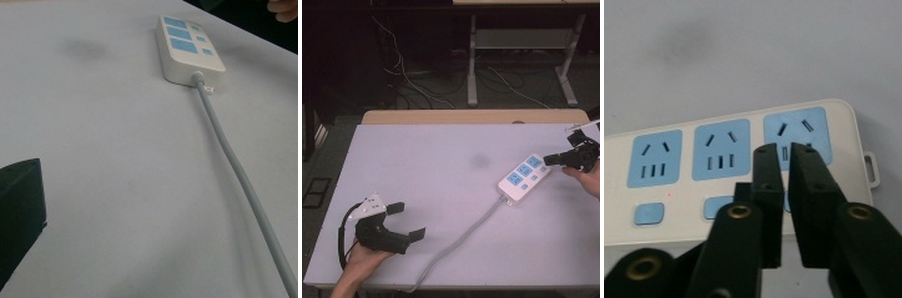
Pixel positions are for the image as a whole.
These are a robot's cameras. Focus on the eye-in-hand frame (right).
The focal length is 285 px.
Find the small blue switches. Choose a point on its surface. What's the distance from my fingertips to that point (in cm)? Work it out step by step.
Where the fingertips would meet: at (776, 166), depth ~ 11.2 cm
Small blue switches: at (650, 214), depth ~ 15.4 cm
Ahead = object depth - fingertip depth = 15.4 - 11.2 = 4.2 cm
Right of the fingertips ~ -6.5 cm
Down from the fingertips ~ 2.9 cm
Straight-line distance = sqrt(ahead**2 + right**2 + down**2) = sqrt(4.2**2 + (-6.5)**2 + 2.9**2) = 8.3 cm
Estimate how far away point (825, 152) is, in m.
0.144
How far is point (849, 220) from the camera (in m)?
0.066
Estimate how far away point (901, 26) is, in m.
0.188
